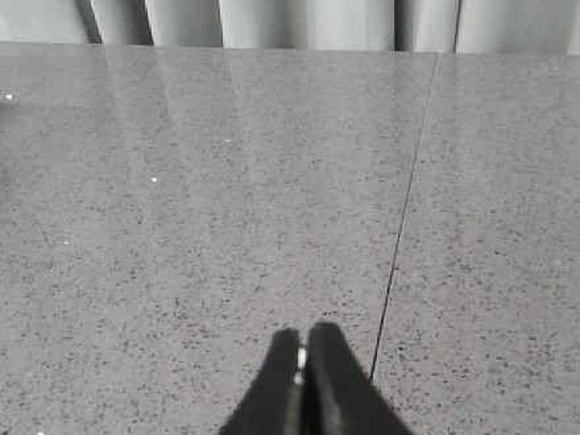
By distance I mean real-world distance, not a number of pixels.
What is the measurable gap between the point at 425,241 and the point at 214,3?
44.5 centimetres

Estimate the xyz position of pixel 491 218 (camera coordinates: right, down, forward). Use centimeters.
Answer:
(13.1, 0.0, 42.1)

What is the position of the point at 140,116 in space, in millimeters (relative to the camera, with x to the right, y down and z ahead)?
(-135, -91, 585)

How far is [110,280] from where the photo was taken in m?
0.403

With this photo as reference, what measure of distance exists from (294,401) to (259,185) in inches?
15.45

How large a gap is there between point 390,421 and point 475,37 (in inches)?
23.98

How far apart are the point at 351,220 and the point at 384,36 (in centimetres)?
29.3

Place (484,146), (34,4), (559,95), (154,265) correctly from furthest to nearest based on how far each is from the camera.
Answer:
(34,4) → (559,95) → (484,146) → (154,265)

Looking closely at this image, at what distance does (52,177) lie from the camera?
509mm

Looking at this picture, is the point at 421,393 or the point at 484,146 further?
the point at 484,146

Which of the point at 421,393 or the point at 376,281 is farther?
the point at 376,281

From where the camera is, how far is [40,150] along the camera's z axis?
546 millimetres

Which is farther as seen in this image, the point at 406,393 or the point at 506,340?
the point at 506,340

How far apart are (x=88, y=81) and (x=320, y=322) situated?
419mm

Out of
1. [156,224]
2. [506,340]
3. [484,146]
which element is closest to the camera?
[506,340]

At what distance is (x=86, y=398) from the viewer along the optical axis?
13.00 inches

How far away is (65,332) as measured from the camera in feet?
1.212

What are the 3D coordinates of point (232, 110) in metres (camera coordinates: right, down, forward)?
(-0.051, -0.096, 0.580)

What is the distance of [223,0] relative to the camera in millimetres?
681

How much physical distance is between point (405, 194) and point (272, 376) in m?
0.369

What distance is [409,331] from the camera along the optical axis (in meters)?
0.348

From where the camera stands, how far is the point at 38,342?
0.366 m

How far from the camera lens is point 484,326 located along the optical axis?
0.346 meters
